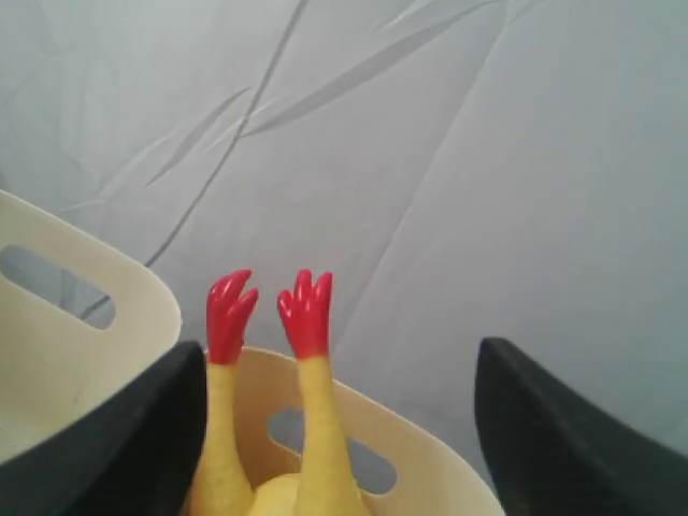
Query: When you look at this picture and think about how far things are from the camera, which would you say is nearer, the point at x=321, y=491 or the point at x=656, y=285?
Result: the point at x=321, y=491
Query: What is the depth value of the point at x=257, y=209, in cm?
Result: around 43.1cm
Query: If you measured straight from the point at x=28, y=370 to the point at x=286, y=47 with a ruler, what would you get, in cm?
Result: around 26.9cm
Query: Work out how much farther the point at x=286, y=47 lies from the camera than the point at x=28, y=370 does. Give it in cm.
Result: around 5.9cm
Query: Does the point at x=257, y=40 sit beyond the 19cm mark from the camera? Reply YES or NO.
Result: YES
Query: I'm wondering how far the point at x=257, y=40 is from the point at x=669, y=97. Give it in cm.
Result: around 27.3cm
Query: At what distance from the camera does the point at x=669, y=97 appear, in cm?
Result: around 32.6cm
